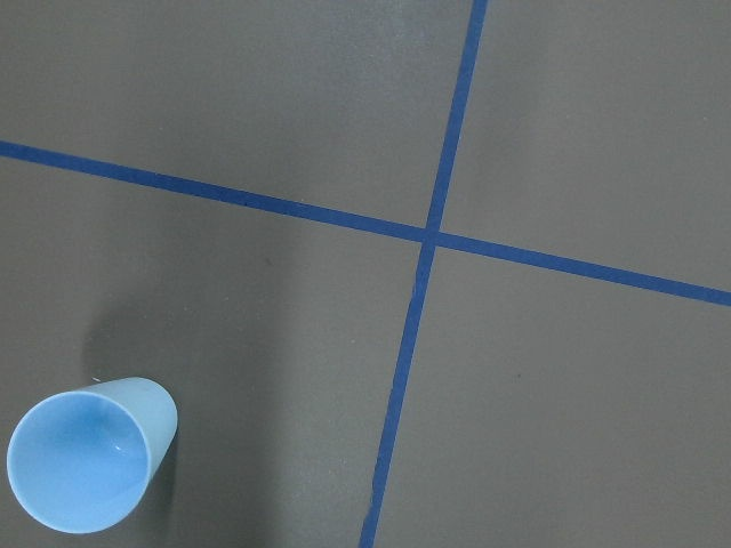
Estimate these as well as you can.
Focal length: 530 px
the spot at pixel 344,22 camera range:
359 mm
the spot at pixel 27,363 depth estimate:
357 mm
the spot at pixel 385,19 camera distance:
360 mm
distance between the spot at pixel 13,301 and the spot at pixel 27,363:
43 mm
true distance the spot at pixel 385,19 to the spot at pixel 25,289:
306 mm
the spot at pixel 13,301 z distance from camera:
356 mm
the spot at pixel 645,456 depth from viewpoint:
381 mm
the spot at pixel 25,289 depth value:
356 mm
